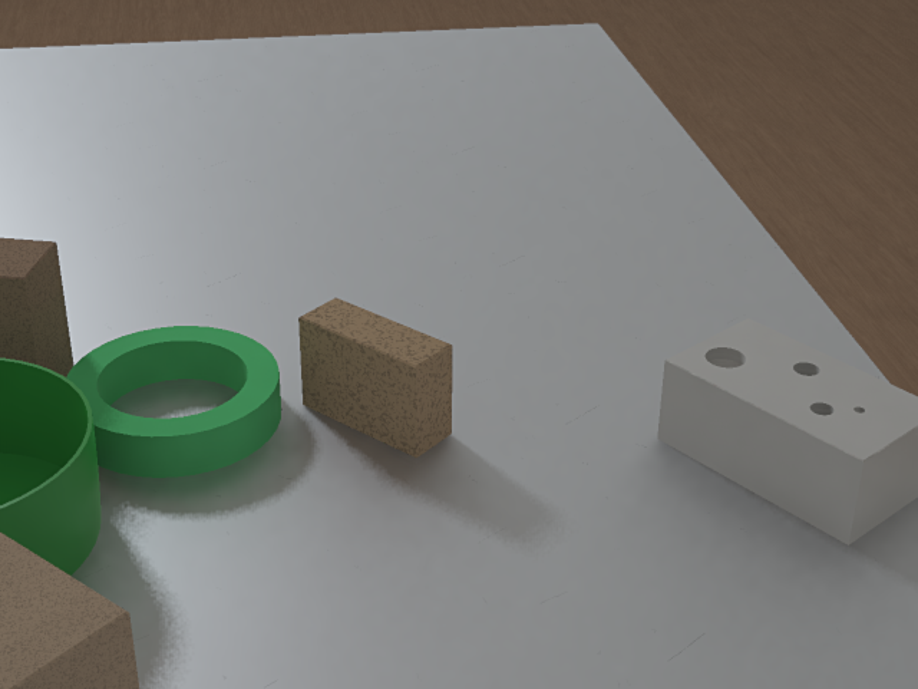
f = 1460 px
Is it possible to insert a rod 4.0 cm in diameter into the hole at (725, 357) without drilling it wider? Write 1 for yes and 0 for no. 0
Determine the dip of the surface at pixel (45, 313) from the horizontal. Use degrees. 90 degrees
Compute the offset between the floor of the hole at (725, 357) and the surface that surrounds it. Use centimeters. 0.7 cm
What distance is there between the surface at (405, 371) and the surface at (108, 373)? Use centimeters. 16.4 cm
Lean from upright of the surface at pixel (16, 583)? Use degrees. 90 degrees
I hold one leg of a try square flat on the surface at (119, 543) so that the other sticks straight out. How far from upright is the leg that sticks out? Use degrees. 0 degrees
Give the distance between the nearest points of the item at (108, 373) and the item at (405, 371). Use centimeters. 1.1 cm
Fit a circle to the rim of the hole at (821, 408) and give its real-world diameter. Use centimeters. 1.1 cm
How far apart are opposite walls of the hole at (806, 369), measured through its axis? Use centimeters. 1.3 cm
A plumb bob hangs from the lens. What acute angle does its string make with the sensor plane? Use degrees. 30 degrees
